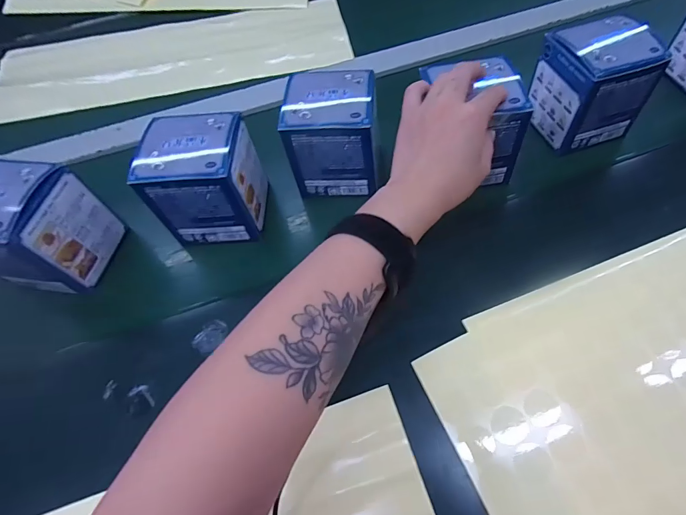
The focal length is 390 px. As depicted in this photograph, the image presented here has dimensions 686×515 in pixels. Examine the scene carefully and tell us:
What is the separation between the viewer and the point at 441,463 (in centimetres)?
26.1

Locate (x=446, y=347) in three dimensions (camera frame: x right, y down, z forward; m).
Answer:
(0.083, 0.071, 0.300)

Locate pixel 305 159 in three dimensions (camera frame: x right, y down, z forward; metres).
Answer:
(-0.034, -0.093, 0.367)

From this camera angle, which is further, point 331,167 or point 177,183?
point 331,167

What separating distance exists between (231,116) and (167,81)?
0.868 ft

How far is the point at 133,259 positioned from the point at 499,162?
38.9cm

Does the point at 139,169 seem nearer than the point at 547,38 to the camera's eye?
Yes

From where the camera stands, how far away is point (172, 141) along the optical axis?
33.9 centimetres

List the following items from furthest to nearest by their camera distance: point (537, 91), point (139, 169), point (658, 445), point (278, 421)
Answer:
point (537, 91) → point (139, 169) → point (658, 445) → point (278, 421)

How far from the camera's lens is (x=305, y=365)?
0.566ft

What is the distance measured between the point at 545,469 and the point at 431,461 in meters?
0.075

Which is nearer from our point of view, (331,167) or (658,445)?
(658,445)

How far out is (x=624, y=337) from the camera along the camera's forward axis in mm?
287

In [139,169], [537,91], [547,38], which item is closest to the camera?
[139,169]

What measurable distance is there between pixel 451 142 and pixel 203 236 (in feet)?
0.825

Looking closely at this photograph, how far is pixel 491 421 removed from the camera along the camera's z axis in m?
0.267

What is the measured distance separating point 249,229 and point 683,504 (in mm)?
385

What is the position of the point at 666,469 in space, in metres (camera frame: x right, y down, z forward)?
(0.211, 0.139, 0.236)

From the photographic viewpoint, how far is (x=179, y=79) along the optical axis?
1.779ft

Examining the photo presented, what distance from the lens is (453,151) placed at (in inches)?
10.52

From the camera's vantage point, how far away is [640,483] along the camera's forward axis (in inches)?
9.18

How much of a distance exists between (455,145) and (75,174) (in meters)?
0.324

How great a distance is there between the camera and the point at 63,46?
1.965ft
